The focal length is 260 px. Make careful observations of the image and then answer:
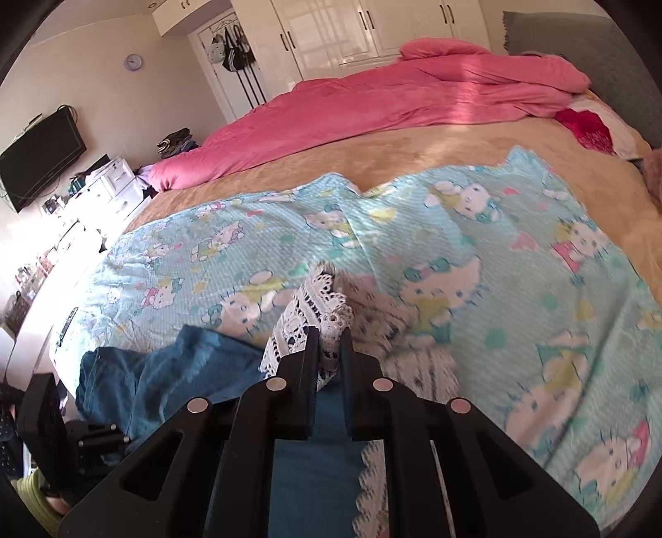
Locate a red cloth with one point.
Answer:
(587, 128)

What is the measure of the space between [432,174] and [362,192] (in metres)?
0.124

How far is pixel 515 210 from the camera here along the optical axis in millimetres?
268

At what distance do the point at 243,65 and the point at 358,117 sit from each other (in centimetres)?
300.8

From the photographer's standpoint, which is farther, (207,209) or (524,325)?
(207,209)

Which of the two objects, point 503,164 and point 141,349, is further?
point 503,164

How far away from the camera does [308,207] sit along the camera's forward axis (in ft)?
1.388

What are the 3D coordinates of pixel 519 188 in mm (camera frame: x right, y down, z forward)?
(300, -131, 300)

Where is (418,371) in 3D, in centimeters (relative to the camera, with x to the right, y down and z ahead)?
(6.8, 7.4, 17.3)

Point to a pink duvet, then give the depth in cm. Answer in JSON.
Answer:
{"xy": [372, 103], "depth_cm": 60.5}

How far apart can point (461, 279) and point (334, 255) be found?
0.159 meters

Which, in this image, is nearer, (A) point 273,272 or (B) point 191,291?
(A) point 273,272

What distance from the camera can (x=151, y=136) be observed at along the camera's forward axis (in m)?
1.784

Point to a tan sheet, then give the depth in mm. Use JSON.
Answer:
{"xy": [413, 152], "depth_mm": 486}

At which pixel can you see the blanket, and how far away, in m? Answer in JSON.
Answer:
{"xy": [496, 257], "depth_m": 0.233}

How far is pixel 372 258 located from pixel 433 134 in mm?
473

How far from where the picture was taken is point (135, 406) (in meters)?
0.224

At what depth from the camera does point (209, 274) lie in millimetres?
385

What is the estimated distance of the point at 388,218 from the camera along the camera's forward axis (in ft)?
1.122

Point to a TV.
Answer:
(41, 157)

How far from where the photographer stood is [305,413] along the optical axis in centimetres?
6.8

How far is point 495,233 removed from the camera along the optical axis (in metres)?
0.257
